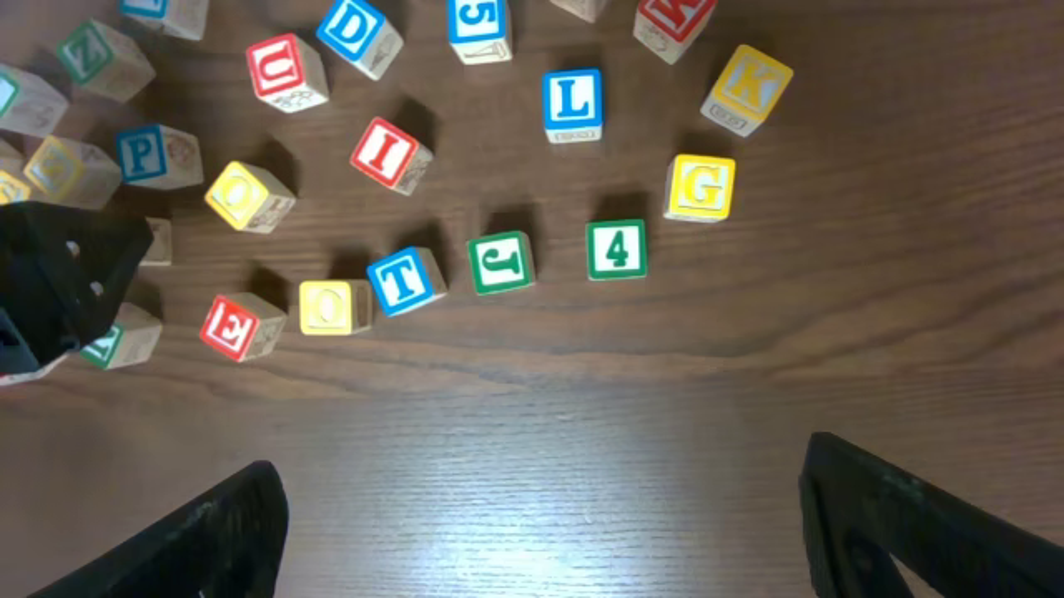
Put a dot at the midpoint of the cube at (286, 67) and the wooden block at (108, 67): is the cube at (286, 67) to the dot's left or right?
right
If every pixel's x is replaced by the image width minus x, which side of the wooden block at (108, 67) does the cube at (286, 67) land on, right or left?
left
